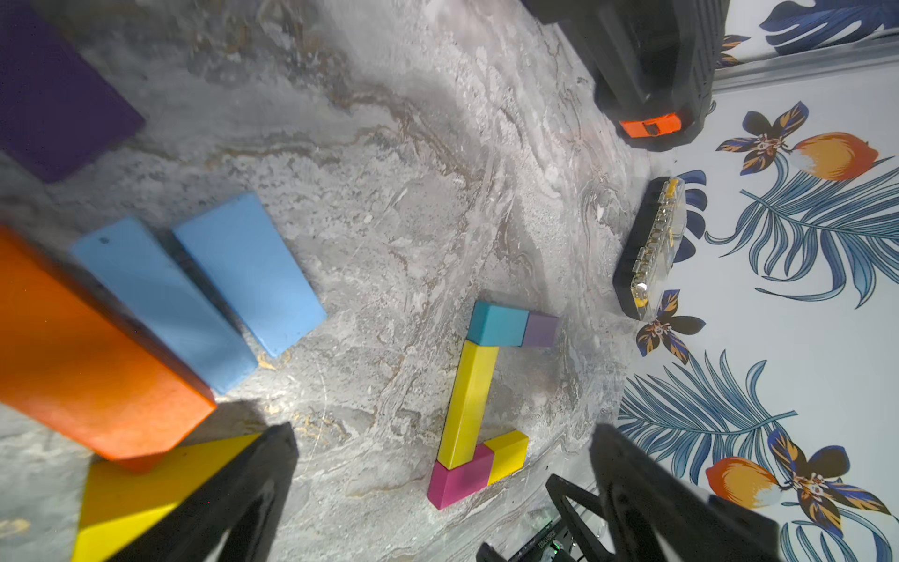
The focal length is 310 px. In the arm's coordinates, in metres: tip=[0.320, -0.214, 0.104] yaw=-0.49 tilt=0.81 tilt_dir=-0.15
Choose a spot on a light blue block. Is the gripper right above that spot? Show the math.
Light blue block: at (248, 272)
Going straight down, the gripper lands at: (316, 343)
Gap right in the image ≈ -0.027 m
Gap up in the image ≈ 0.042 m
Image right, in the arm's axes = (cos(yaw), sin(yaw)) = (cos(-0.49), sin(-0.49)) = (0.882, -0.471)
Image up, in the arm's axes = (-sin(yaw), cos(yaw)) = (0.471, 0.882)
Move = gap right · image right + gap up · image up = -0.027 · (0.882, -0.471) + 0.042 · (0.471, 0.882) = (-0.004, 0.050) m
New position = tip + move = (0.320, -0.214) + (-0.004, 0.050) = (0.316, -0.164) m
Length of the move = √((-0.004)² + 0.050²) = 0.050 m
Lined up (within 0.02 m)? 0.050 ≥ 0.02, so no
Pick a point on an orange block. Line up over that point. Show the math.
Orange block: at (92, 359)
Going straight down, the gripper lands at: (316, 343)
Gap right in the image ≈ -0.073 m
Gap up in the image ≈ 0.021 m (measured parallel to the ground, though from here the point appears below the landing spot)
Image right, in the arm's axes = (cos(yaw), sin(yaw)) = (cos(-0.49), sin(-0.49)) = (0.882, -0.471)
Image up, in the arm's axes = (-sin(yaw), cos(yaw)) = (0.471, 0.882)
Move = gap right · image right + gap up · image up = -0.073 · (0.882, -0.471) + 0.021 · (0.471, 0.882) = (-0.054, 0.053) m
New position = tip + move = (0.320, -0.214) + (-0.054, 0.053) = (0.266, -0.161) m
Length of the move = √((-0.054)² + 0.053²) = 0.076 m
Already lined up (within 0.02 m)? 0.076 ≥ 0.02, so no
